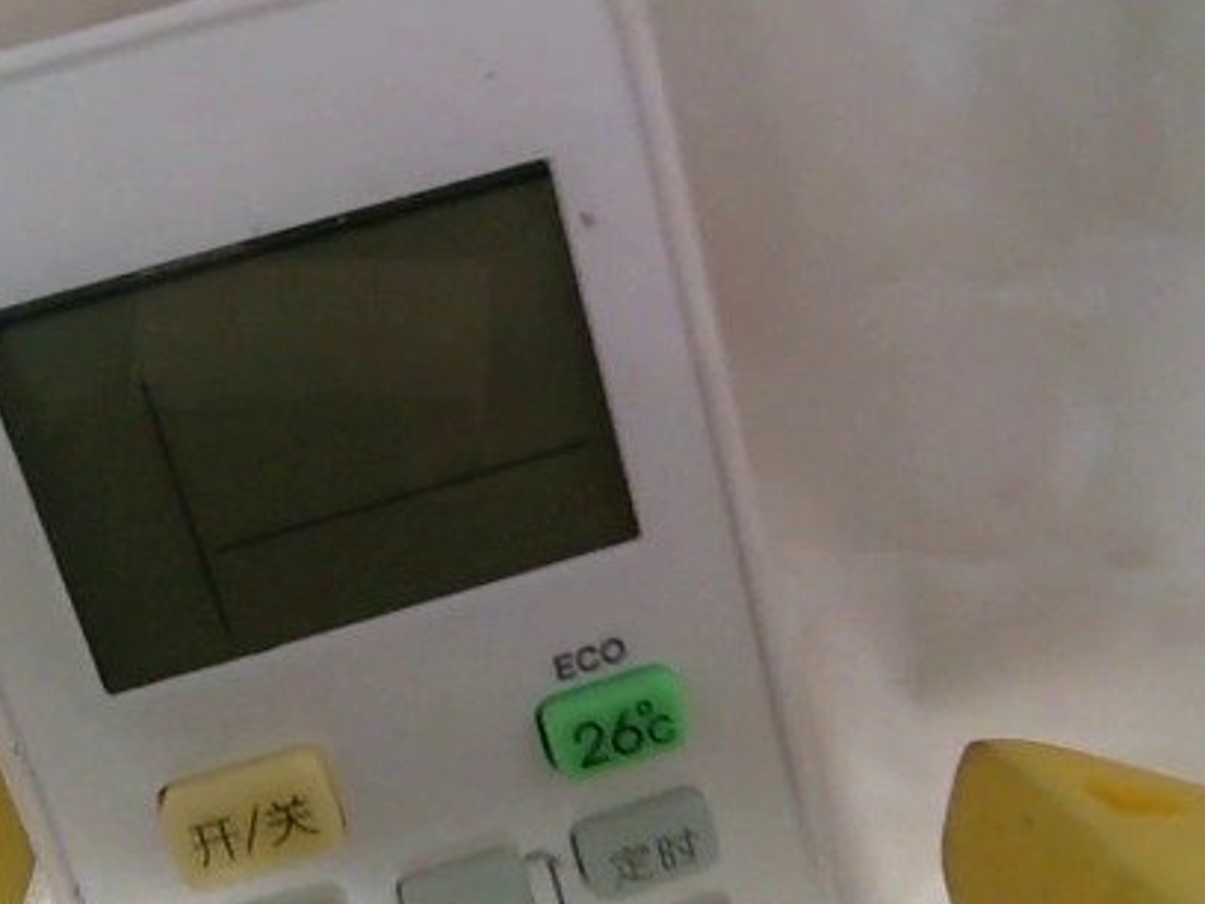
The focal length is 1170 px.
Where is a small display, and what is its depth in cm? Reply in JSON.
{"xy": [332, 423], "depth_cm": 7.9}
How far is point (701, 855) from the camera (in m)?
0.088
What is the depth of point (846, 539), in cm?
10.0
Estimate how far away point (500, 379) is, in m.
0.080
